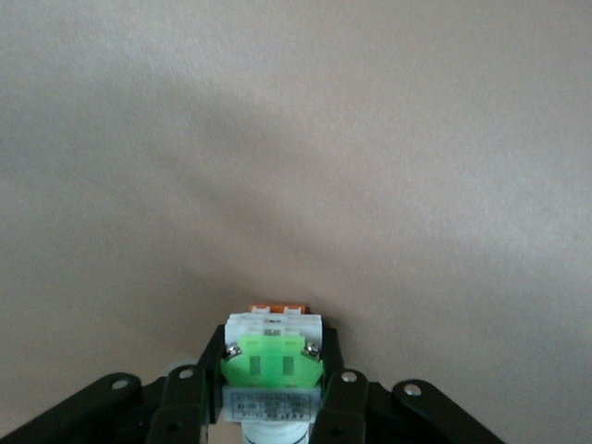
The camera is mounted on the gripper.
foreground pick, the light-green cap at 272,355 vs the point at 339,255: The light-green cap at 272,355
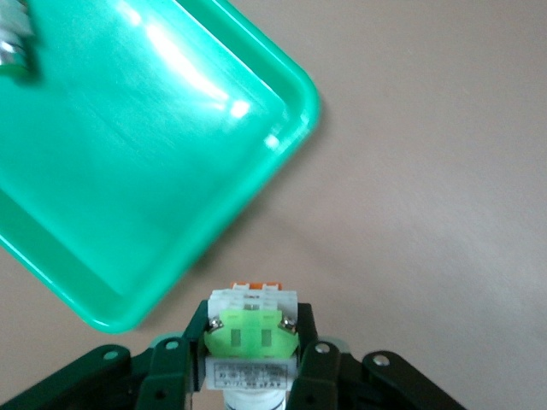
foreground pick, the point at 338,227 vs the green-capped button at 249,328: The green-capped button at 249,328
